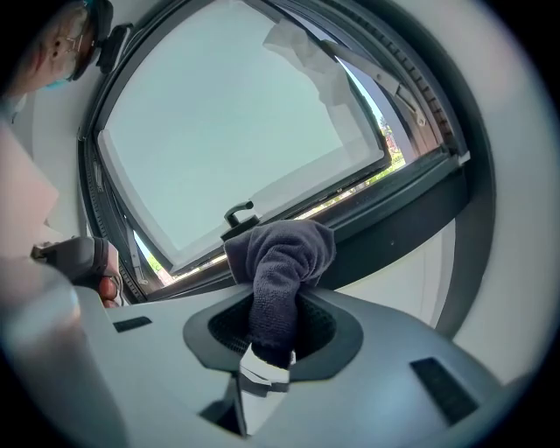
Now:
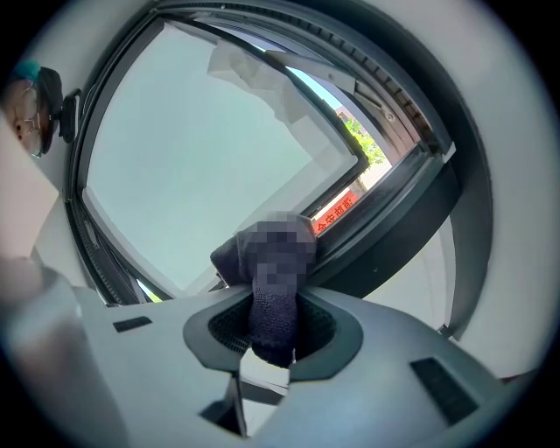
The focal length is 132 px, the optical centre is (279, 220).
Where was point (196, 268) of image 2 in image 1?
[199, 230]
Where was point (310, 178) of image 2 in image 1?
[336, 162]
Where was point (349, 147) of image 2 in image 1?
[379, 142]
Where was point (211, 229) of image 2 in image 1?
[227, 190]
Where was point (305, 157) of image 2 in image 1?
[337, 141]
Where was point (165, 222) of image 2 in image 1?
[181, 175]
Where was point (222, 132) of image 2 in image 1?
[264, 99]
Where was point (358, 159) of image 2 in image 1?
[384, 155]
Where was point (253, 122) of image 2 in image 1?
[295, 98]
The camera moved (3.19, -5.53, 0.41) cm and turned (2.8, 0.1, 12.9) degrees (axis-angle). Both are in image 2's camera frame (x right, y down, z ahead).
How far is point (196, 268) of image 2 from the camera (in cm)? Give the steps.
In image 1: (199, 230)
Lens distortion: too large to triangulate
Estimated depth: about 37.5 cm
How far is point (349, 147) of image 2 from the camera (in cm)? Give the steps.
In image 1: (379, 142)
Lens distortion: too large to triangulate
Estimated depth: about 22.0 cm
